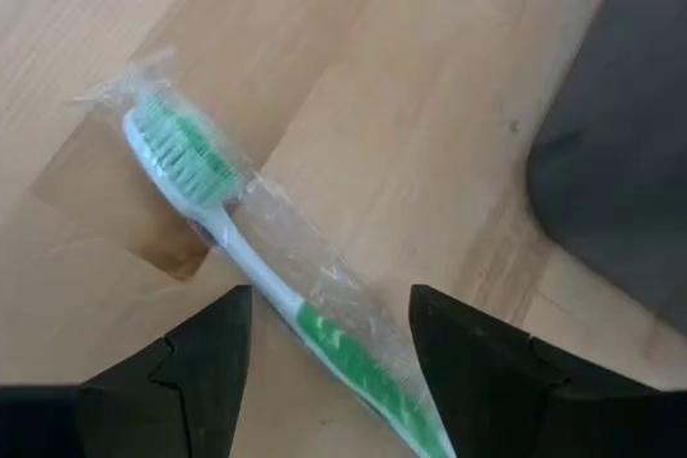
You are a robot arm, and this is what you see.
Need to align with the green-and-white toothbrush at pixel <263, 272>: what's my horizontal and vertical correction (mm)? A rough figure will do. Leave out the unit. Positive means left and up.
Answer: [+17, +8]
